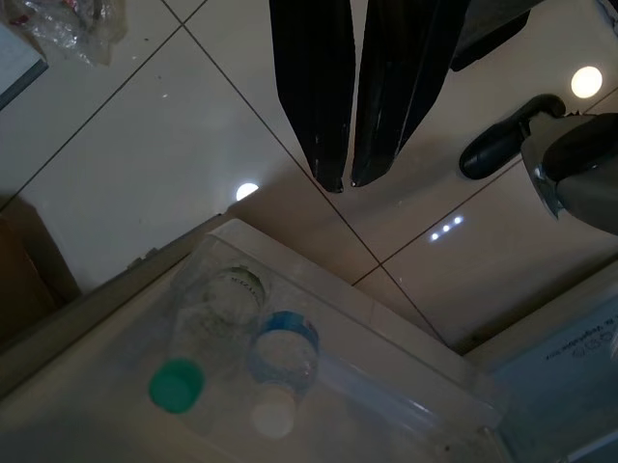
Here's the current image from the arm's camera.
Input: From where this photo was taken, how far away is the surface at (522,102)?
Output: 605 mm
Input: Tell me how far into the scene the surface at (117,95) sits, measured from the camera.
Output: 658 mm
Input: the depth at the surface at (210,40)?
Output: 624 mm
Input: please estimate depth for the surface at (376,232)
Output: 681 mm
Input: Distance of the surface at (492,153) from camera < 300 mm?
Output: no
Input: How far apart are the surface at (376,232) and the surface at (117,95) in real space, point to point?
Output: 511 mm
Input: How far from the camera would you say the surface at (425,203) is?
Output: 660 mm
